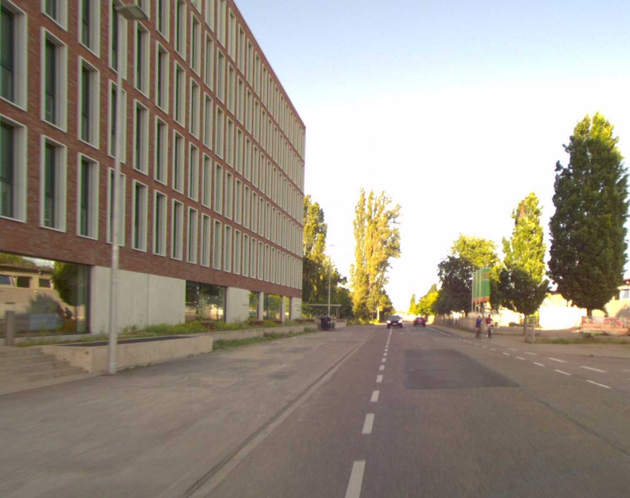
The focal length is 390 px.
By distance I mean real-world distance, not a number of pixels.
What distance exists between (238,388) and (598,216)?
23308mm

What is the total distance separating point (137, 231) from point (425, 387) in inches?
609

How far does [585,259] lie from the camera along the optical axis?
21.6 meters

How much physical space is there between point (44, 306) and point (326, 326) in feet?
72.7

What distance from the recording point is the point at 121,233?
1817 centimetres

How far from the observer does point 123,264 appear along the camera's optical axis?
18.2 metres

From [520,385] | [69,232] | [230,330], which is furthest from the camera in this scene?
[230,330]

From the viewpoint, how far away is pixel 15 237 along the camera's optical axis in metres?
14.0

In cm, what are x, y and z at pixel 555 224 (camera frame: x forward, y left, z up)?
(2291, -1511, 171)

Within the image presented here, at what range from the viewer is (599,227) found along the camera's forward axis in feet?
70.0

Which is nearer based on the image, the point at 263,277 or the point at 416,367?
the point at 416,367

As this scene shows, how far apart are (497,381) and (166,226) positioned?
57.0 ft

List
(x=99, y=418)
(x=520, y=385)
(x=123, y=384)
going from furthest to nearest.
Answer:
(x=123, y=384) > (x=520, y=385) > (x=99, y=418)

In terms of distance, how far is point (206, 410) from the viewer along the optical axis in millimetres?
6992

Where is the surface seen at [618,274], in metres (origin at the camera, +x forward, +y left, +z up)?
(21.28, -18.73, -1.30)

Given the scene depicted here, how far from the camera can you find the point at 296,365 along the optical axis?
12.6m

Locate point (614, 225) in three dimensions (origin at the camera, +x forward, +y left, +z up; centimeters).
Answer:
(2153, -1824, 166)

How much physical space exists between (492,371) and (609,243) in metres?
17.1

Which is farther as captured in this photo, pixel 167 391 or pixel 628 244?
pixel 628 244

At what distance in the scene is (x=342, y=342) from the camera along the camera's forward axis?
21.6 meters

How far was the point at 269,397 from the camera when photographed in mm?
7899

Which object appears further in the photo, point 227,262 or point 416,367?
point 227,262

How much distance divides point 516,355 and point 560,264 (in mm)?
8943
